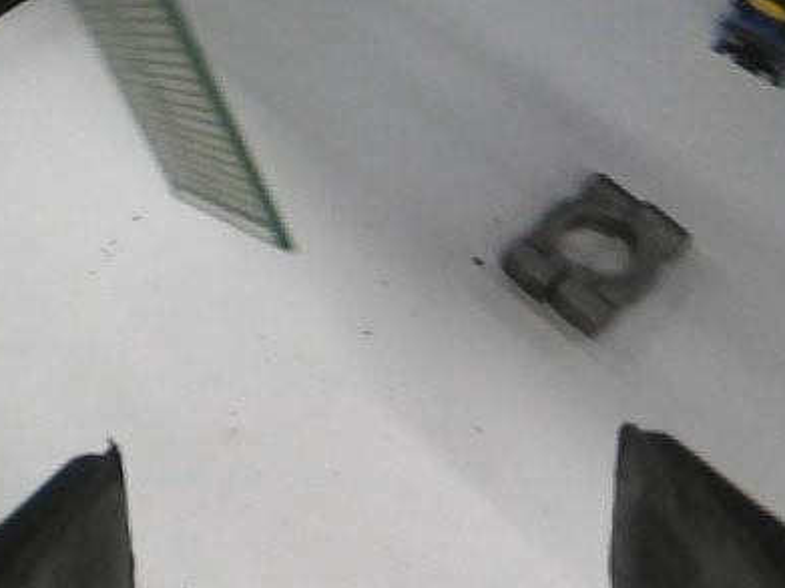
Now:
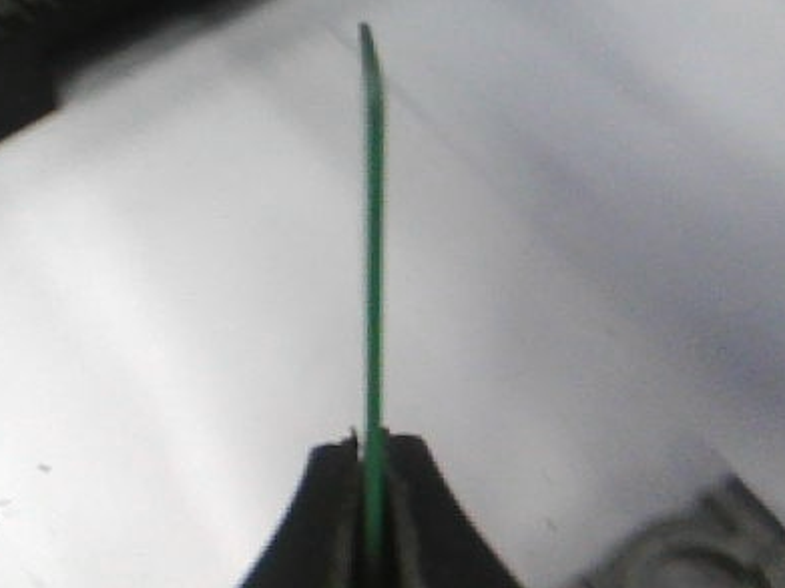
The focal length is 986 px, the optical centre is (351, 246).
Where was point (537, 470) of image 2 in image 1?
[476, 186]
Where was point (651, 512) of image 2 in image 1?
[550, 201]
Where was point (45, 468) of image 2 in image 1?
[136, 218]
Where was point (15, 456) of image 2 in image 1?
[105, 213]
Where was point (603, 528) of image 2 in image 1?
[522, 213]
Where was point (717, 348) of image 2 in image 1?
[579, 106]
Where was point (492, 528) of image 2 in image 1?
[453, 221]
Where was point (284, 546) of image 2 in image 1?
on the gripper
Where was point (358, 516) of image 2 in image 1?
on the gripper
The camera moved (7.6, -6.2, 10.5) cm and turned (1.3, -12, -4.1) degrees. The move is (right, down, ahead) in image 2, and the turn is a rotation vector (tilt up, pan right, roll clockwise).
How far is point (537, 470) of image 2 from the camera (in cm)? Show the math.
Same point in image 1: (476, 186)
Lens distortion: small
Corrected for the turn = (476, 186) rotated by (-1.3, 12, 4.1) degrees = (698, 223)
Parallax in y = 223 - 470 = -247 px
Pixels from centre = 223 - 246 = -23 px
Depth = (focal length · move down - pixels from centre · move ahead) / parallax = (986 · (-6.2) - (-23) · 10.5) / (-247) = (-6113.2 - (-241.5)) / (-247) = -5871.7 / (-247) = 23.8 cm
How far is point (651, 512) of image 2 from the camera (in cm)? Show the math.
Same point in image 1: (550, 201)
Lens distortion: small
Corrected for the turn = (550, 201) rotated by (-1.3, 12, 4.1) degrees = (780, 244)
Parallax in y = 244 - 512 = -268 px
Pixels from centre = 244 - 246 = -2 px
Depth = (focal length · move down - pixels from centre · move ahead) / parallax = (986 · (-6.2) - (-2) · 10.5) / (-268) = (-6113.2 - (-21)) / (-268) = -6092.2 / (-268) = 22.7 cm
